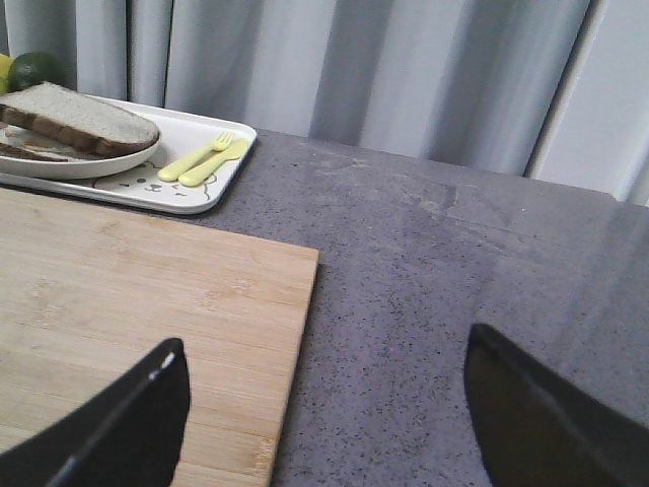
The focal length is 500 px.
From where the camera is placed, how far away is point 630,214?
26.78 inches

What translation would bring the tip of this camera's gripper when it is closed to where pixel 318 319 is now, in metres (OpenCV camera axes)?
(-0.005, 0.035, 0.267)

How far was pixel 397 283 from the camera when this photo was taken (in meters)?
0.446

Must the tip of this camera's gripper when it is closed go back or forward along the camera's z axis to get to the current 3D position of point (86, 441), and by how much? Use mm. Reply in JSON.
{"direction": "back", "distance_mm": 43}

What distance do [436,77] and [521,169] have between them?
192mm

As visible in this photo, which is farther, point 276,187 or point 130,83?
point 130,83

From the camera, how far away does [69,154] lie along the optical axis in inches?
19.60

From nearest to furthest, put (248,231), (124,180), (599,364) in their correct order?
(599,364) → (248,231) → (124,180)

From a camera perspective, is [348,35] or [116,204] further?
[348,35]

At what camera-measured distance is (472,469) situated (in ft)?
0.948

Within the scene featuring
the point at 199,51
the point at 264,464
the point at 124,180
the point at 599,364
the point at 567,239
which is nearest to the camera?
the point at 264,464

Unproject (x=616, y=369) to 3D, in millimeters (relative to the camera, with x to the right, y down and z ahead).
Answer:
(228, 106, 389)

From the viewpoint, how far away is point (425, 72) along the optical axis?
71.7cm

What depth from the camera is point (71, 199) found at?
479mm

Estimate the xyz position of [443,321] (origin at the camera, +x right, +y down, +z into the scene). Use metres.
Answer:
(0.100, 0.073, 0.408)

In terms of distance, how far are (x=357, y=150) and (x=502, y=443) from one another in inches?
26.13

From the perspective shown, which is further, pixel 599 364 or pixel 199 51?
pixel 199 51

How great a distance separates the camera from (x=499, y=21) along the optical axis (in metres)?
0.673

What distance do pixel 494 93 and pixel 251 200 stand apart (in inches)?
15.80

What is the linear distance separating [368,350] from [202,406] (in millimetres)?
132

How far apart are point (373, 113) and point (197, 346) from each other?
20.72 inches

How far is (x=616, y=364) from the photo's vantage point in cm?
39.4

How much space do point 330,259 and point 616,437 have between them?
1.296 feet

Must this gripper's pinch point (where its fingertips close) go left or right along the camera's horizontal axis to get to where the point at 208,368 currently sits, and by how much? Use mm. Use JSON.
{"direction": "left", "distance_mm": 71}

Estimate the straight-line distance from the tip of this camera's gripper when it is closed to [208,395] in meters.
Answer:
0.190

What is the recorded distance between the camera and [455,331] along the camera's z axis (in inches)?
15.70

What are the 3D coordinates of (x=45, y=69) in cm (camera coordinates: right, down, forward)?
(-34.8, -20.5, 63.6)
